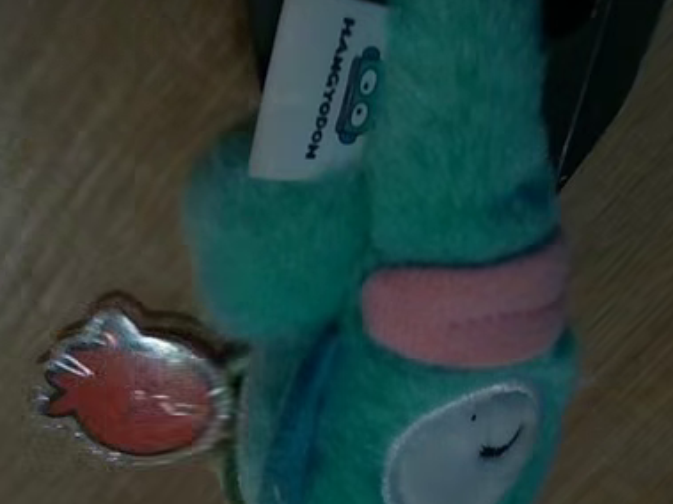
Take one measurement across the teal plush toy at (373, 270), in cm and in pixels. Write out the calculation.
True size ≈ 5.1 cm
Edges: (197, 283), (565, 256)
Size in the image = √((565 - 197)² + (283 - 256)²) = 369 px
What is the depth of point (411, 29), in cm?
6.9
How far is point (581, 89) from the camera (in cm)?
8.0
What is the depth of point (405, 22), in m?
0.068
